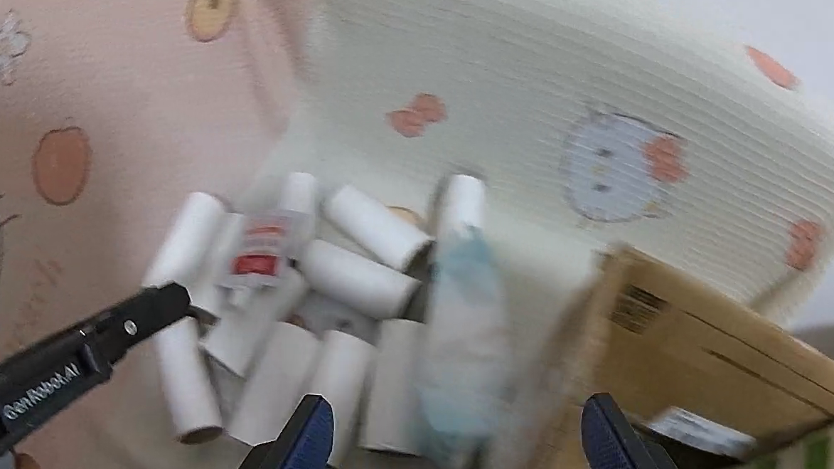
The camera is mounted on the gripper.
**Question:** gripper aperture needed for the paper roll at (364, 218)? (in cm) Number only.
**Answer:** 4.2

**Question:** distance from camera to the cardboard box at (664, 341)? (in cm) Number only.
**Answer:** 20.8

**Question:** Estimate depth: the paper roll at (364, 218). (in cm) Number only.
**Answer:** 39.3

